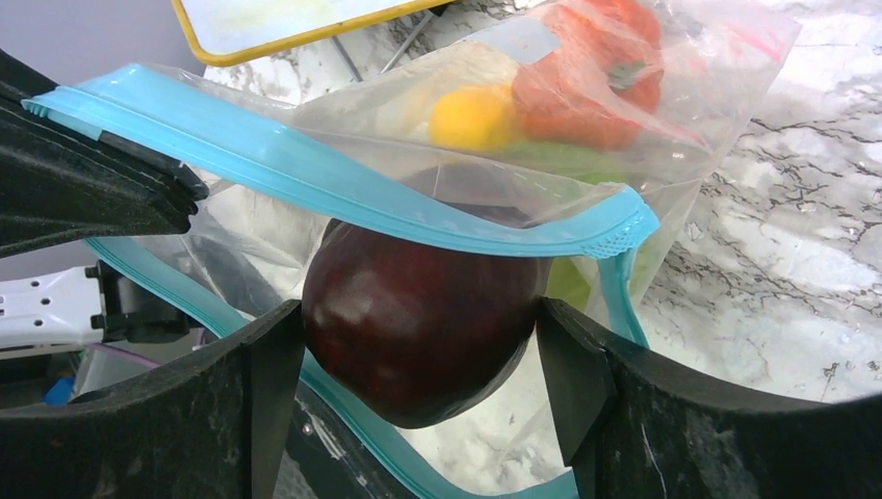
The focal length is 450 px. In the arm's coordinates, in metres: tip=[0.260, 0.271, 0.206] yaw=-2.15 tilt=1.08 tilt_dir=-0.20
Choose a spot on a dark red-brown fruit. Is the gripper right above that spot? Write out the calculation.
Dark red-brown fruit: at (416, 322)
Going straight down, the gripper lands at: (423, 308)
Error right in the picture: about 0.021 m
Error up in the picture: about -0.002 m
Picture right, in the arm's axes = (cos(yaw), sin(yaw)) = (cos(-2.15), sin(-2.15)) = (-0.547, -0.837)
Picture up, in the arm's axes = (-sin(yaw), cos(yaw)) = (0.837, -0.547)
Move = error right * picture right + error up * picture up = 0.021 * (-0.547, -0.837) + (-0.002) * (0.837, -0.547) = (-0.013, -0.016) m
New position = tip + move = (0.260, 0.271) + (-0.013, -0.016) = (0.247, 0.255) m
Length of the move = sqrt((-0.013)^2 + (-0.016)^2) = 0.021 m
Lined up (within 0.02 m)? 0.021 >= 0.02, so no
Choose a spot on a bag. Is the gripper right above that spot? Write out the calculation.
Bag: at (686, 94)
Going straight down, the gripper lands at: (423, 308)
Error right in the picture: about 0.067 m
Error up in the picture: about 0.119 m
Picture right, in the arm's axes = (cos(yaw), sin(yaw)) = (cos(-2.15), sin(-2.15)) = (-0.547, -0.837)
Picture up, in the arm's axes = (-sin(yaw), cos(yaw)) = (0.837, -0.547)
Move = error right * picture right + error up * picture up = 0.067 * (-0.547, -0.837) + 0.119 * (0.837, -0.547) = (0.063, -0.121) m
New position = tip + move = (0.260, 0.271) + (0.063, -0.121) = (0.323, 0.150) m
Length of the move = sqrt(0.063^2 + (-0.121)^2) = 0.136 m
Lined up (within 0.02 m)? 0.136 >= 0.02, so no
